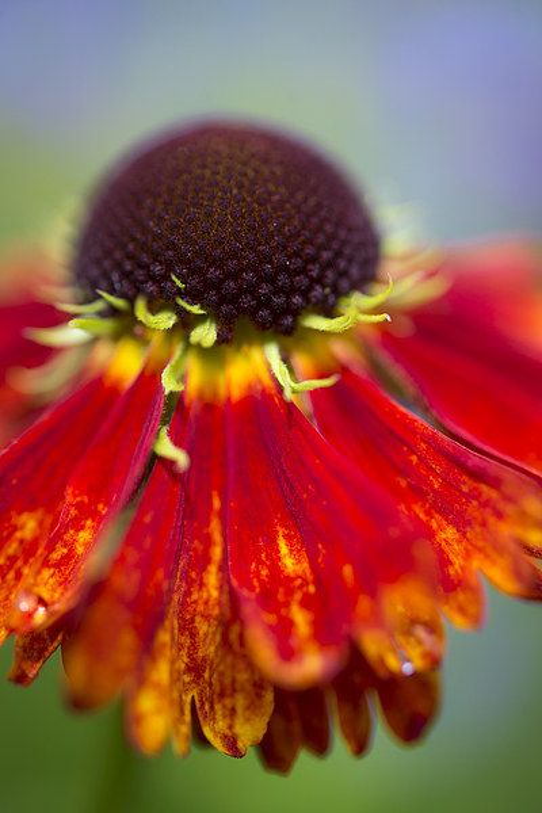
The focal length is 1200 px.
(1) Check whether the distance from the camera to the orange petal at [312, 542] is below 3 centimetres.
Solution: No
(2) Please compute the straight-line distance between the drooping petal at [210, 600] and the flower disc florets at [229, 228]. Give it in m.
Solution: Roughly 0.02 metres.
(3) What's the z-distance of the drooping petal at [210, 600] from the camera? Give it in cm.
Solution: 6 centimetres from the camera.
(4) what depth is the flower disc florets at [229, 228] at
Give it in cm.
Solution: 7 centimetres or so.
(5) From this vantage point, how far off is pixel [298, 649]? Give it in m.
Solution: Maybe 0.05 metres.
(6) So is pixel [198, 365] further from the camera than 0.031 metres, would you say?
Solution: Yes
